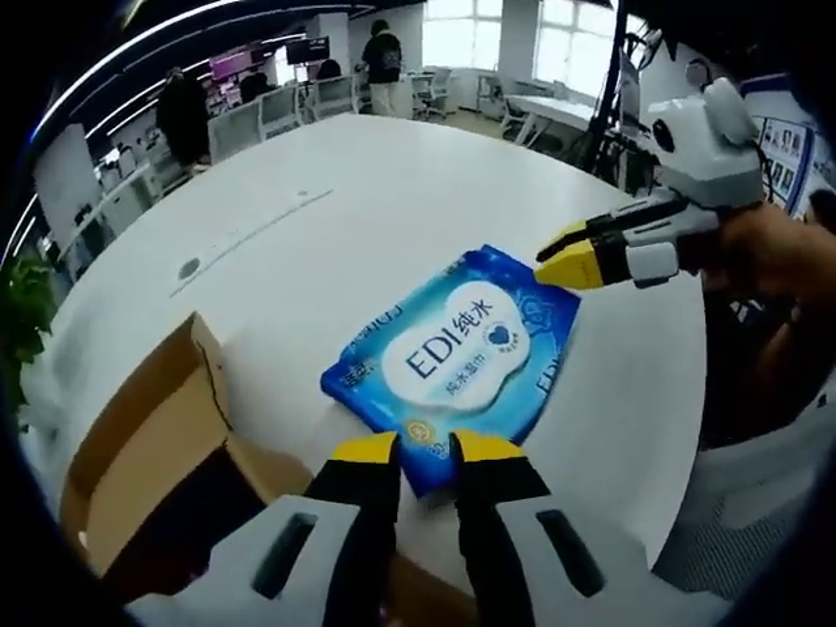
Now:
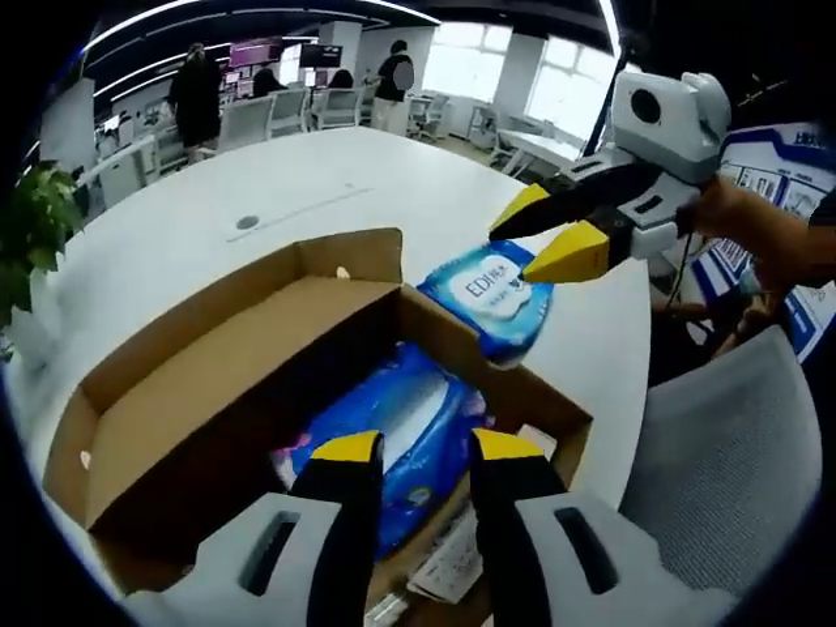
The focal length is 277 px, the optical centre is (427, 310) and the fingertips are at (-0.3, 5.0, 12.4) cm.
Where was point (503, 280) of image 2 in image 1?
[479, 331]
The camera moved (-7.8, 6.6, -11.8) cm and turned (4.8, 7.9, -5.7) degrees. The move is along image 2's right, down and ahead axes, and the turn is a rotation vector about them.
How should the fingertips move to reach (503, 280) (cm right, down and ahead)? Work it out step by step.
Match in image 1: (479, 331)
Lens distortion: small
With the camera's turn undone = (479, 331) rotated by (-4.8, -7.9, 5.7) degrees = (437, 357)
Parallax in y = 357 − 280 = 77 px
Pixels from centre = 357 − 310 = 47 px
Depth = (focal length × move down − pixels from centre × move ahead) / parallax = (277 × 6.6 − 47 × (-11.8)) / 77 = (1828.2 − (-554.6)) / 77 = 2382.8 / 77 = 30.9 cm
Right of the camera ≈ 8.7 cm
Down from the camera ≈ -3.5 cm
From the fingertips = (right, down, depth) − fingertips = (8.7, -3.5, 30.9) − (-0.3, 5.0, 12.4) = (9.0, -8.5, 18.5) cm
Between the fingers? no
